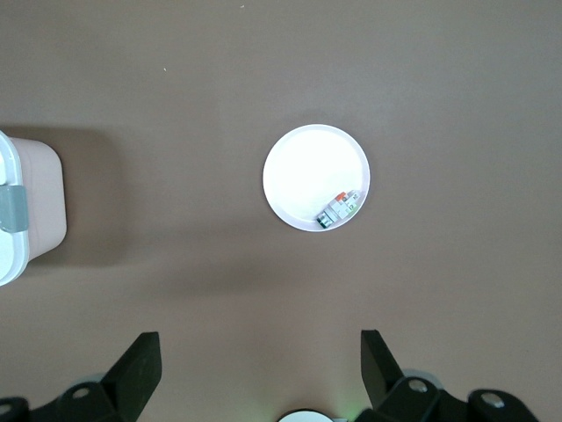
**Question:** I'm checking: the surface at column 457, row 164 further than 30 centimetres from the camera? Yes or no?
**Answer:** Yes.

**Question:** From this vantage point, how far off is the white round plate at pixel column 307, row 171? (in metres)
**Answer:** 0.599 metres.

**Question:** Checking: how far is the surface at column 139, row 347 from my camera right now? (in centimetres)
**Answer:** 13.2 centimetres.

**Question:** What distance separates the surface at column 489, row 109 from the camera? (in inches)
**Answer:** 22.8 inches.

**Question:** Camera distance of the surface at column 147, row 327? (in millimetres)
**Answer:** 658 millimetres.

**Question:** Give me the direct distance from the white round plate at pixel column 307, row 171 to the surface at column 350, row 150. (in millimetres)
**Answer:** 83 millimetres.

